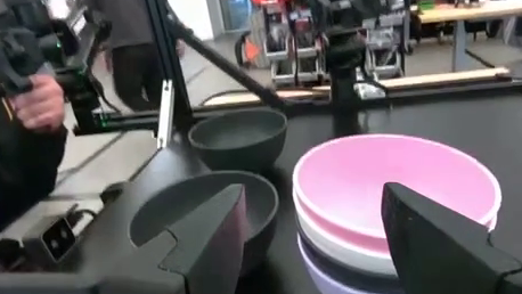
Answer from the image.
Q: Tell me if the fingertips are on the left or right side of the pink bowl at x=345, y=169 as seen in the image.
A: left
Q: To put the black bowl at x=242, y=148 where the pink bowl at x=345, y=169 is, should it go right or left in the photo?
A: right
